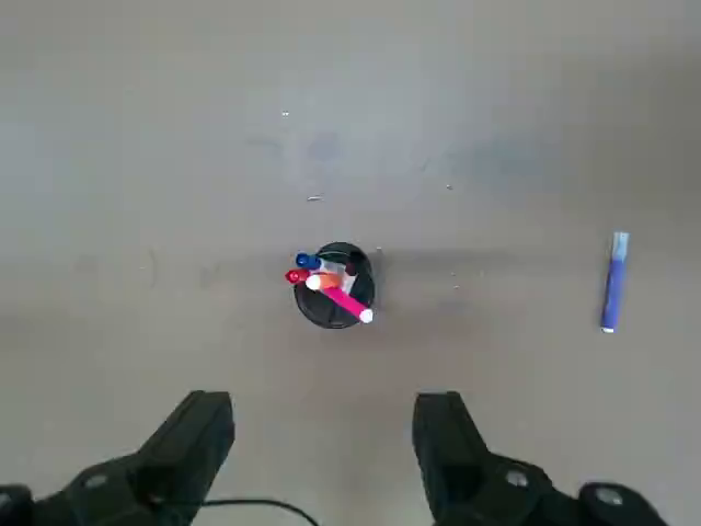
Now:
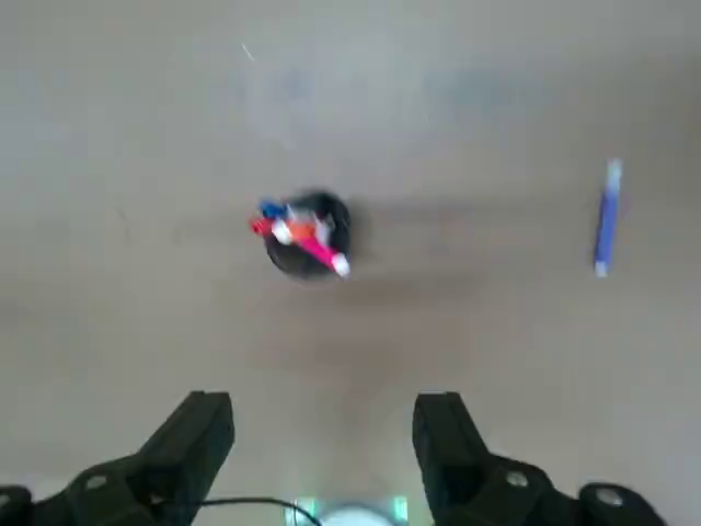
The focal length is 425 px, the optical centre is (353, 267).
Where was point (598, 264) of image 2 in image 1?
[606, 324]
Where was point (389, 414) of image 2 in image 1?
[399, 466]
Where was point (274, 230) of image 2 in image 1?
[307, 279]
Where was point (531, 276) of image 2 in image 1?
[542, 333]
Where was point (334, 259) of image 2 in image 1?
[361, 309]
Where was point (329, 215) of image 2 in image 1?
[355, 267]
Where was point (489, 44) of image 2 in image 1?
[506, 120]
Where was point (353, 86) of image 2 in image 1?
[381, 150]
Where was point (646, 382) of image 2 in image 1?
[655, 444]
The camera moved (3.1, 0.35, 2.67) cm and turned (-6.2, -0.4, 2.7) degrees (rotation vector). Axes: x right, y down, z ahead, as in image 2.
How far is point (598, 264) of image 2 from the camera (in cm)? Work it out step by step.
In image 1: (606, 324)
Lens distortion: small
Corrected for the turn = (606, 324) rotated by (6.2, 0.4, -2.7) degrees = (610, 266)
Parallax in x = 610 - 598 = 12 px
Pixels from centre = 610 - 353 = 257 px
Depth = (focal length · move right - pixels from centre · move ahead) / parallax = (425 · 3.1 - 257 · 2.67) / 12 = (1317.5 - 686.19) / 12 = 631.31 / 12 = 52.6 cm
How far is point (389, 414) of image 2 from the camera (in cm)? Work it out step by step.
In image 1: (399, 466)
Lens distortion: small
Corrected for the turn = (399, 466) rotated by (6.2, 0.4, -2.7) degrees = (408, 410)
Parallax in x = 408 - 389 = 19 px
Pixels from centre = 408 - 353 = 55 px
Depth = (focal length · move right - pixels from centre · move ahead) / parallax = (425 · 3.1 - 55 · 2.67) / 19 = (1317.5 - 146.85) / 19 = 1170.65 / 19 = 61.6 cm
